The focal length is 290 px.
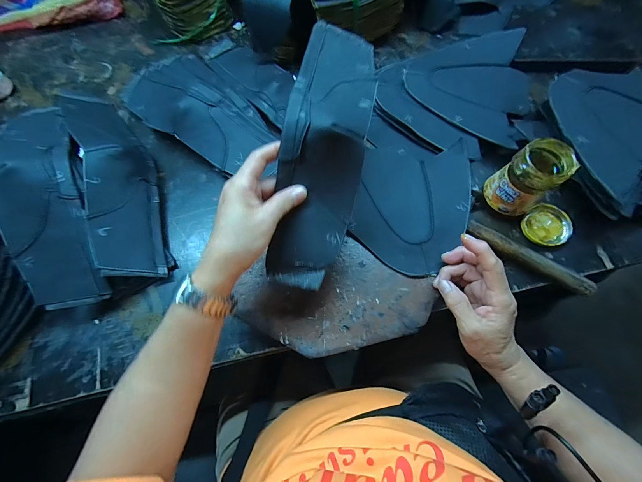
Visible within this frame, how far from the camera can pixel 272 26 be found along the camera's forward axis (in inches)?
17.35

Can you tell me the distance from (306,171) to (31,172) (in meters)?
0.316

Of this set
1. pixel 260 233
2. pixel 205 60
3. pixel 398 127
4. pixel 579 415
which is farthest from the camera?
pixel 205 60

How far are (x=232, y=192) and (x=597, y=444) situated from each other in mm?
427

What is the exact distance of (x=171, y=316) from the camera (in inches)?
10.31

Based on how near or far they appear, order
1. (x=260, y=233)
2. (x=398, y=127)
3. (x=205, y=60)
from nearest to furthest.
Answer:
(x=260, y=233), (x=398, y=127), (x=205, y=60)

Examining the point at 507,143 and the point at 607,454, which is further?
the point at 507,143

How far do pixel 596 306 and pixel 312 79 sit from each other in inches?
50.62

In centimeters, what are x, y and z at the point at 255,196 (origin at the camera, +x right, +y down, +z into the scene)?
(-6.4, -4.3, 28.7)

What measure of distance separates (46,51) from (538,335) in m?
1.323

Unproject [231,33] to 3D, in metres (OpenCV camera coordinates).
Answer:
(-0.165, -0.383, 0.543)

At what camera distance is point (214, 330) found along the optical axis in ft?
0.927

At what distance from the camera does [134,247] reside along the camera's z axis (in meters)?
0.379

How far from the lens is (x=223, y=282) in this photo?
0.265 meters

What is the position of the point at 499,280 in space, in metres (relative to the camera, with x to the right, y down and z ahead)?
(0.185, 0.041, 0.305)

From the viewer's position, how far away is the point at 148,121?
45.6 cm

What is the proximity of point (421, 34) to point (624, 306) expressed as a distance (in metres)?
1.215

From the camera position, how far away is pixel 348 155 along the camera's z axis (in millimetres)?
298

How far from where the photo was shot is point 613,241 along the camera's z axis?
1.291ft

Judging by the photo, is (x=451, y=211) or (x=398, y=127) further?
(x=398, y=127)

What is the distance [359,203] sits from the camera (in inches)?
15.68

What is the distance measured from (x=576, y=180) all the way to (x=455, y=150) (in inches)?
6.35

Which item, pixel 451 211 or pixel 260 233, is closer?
pixel 260 233
